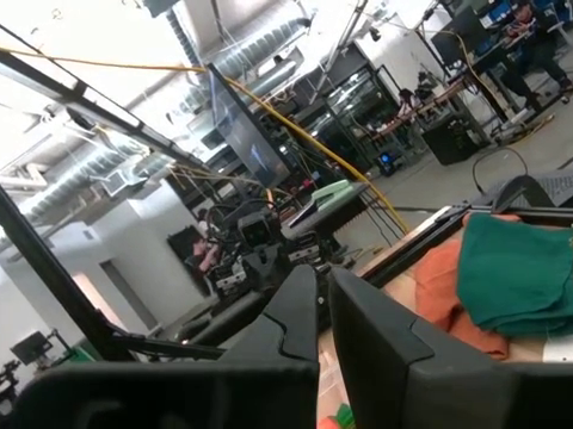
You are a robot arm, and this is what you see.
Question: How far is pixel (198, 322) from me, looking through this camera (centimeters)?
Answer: Approximately 118.1 cm.

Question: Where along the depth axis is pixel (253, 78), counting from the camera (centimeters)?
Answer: 491.8 cm or so.

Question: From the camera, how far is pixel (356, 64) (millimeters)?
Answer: It's roughly 4954 mm from the lens.

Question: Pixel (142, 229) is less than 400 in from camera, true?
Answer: yep

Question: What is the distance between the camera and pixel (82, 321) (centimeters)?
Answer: Approximately 71.5 cm.

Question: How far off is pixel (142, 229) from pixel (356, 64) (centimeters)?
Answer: Around 339.4 cm.

